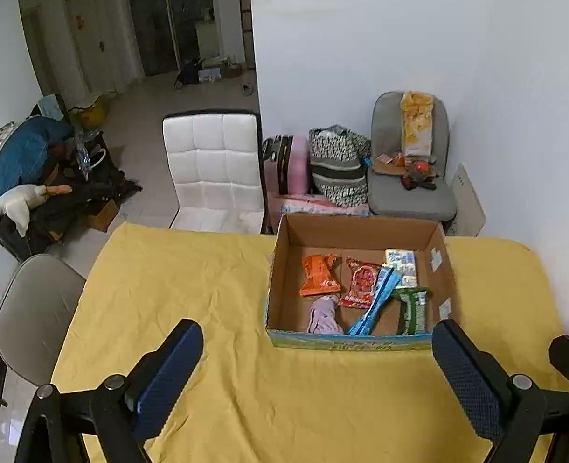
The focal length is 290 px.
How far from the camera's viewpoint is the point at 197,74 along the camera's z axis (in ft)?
11.177

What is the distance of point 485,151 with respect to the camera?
0.875 metres

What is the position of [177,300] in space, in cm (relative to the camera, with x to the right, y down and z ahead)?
(-23.9, 15.0, 59.1)

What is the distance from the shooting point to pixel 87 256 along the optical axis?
5.447 feet

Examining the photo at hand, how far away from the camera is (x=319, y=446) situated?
389mm

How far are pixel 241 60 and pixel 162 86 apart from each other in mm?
1220

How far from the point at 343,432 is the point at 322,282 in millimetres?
294

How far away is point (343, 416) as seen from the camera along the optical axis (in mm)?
421

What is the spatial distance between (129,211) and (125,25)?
3525 millimetres

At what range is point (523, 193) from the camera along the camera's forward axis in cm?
63.6

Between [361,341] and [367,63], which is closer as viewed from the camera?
[361,341]

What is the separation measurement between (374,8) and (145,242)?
1.212 m

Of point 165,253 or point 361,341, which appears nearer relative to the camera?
point 361,341

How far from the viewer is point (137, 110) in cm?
311.4

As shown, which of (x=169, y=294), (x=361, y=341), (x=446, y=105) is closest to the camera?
(x=361, y=341)

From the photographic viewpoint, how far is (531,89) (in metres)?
0.532

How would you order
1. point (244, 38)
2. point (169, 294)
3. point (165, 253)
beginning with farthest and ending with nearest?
point (244, 38), point (165, 253), point (169, 294)

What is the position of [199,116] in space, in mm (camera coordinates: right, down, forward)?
(-311, -410, 941)

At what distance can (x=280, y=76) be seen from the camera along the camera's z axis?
121.8 cm

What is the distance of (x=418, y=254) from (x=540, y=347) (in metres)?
0.378

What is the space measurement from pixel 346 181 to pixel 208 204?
603mm

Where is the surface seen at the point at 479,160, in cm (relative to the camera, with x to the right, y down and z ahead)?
(77.0, -29.3, 93.1)

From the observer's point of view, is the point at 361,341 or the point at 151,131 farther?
the point at 151,131
